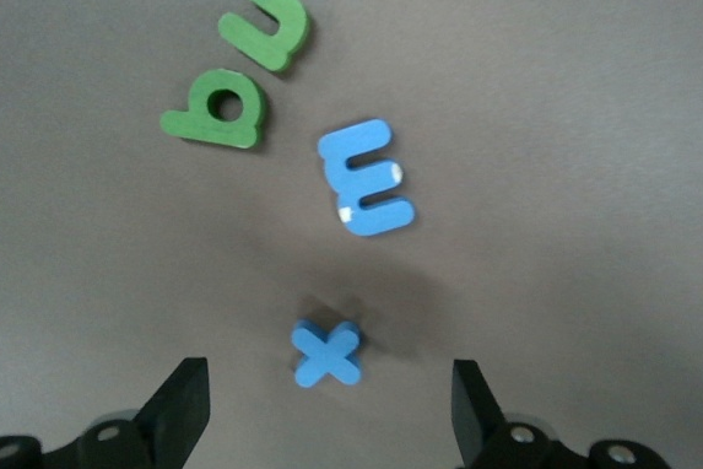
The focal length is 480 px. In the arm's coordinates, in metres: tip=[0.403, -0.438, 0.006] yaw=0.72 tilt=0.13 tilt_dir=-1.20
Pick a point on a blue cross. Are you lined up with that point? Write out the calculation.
Blue cross: at (329, 354)
Spot straight below the gripper: (332, 378)
Error right in the picture ≈ -0.001 m
Error up in the picture ≈ 0.010 m
Picture right, in the arm's axes = (cos(yaw), sin(yaw)) = (cos(0.72), sin(0.72)) = (0.752, 0.659)
Picture up, in the arm's axes = (-sin(yaw), cos(yaw)) = (-0.659, 0.752)
Move = error right × picture right + error up × picture up = -0.001 × (0.752, 0.659) + 0.010 × (-0.659, 0.752) = (-0.007, 0.007) m
New position = tip + move = (0.403, -0.438) + (-0.007, 0.007) = (0.396, -0.431) m
Length of the move = √((-0.007)² + 0.007²) = 0.010 m
Lined up (within 0.02 m)? 0.010 < 0.02, so yes
